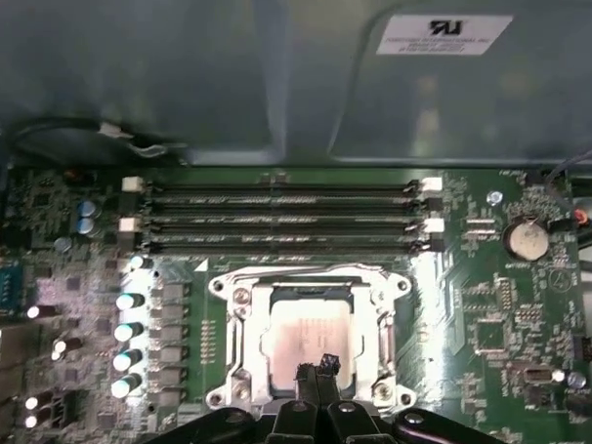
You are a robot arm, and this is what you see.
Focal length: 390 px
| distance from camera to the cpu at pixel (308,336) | 7 in |
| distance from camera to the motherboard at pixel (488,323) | 8 in |
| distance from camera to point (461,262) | 8 in |
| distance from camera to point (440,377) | 8 in |
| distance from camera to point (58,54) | 4 in |
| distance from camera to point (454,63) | 5 in |
